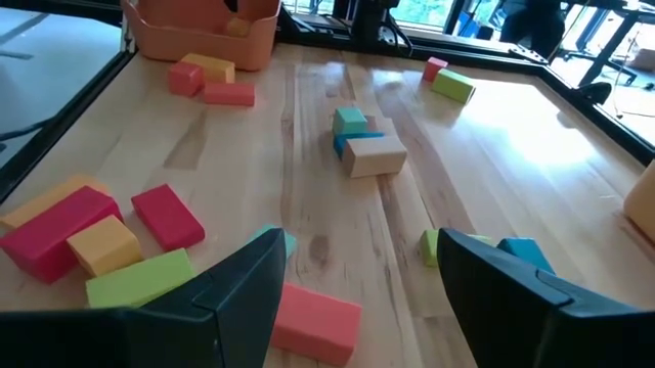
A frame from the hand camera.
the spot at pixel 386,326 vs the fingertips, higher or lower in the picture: lower
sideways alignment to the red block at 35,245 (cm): left 20
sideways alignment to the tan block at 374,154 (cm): right 3
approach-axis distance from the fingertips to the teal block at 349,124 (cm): 28
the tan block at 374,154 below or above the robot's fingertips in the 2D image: above
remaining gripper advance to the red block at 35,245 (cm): 8
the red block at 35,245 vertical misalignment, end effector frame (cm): down 5
